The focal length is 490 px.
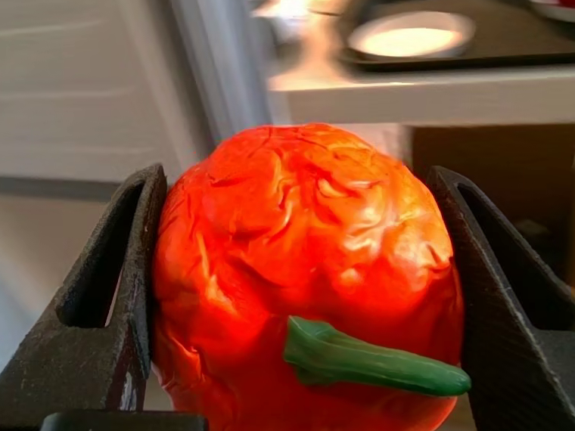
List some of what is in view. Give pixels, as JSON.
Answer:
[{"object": "worktop", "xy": [498, 89]}, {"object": "orange-red tomato", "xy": [303, 256]}, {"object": "green stem", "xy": [370, 361]}]

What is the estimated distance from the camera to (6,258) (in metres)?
0.828

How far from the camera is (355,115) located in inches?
18.93

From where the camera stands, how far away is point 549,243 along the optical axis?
1248 mm

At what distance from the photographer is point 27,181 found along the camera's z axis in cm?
45.4
